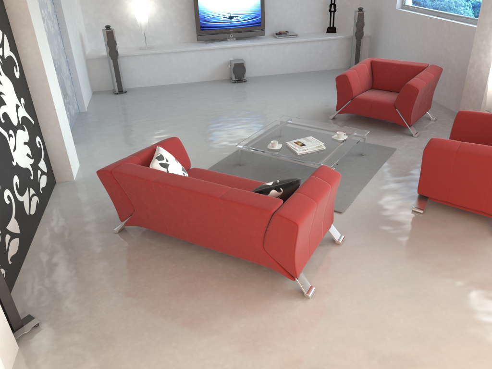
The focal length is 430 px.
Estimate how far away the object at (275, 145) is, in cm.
470.9
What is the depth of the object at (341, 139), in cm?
485.8
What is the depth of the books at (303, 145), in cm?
470.9
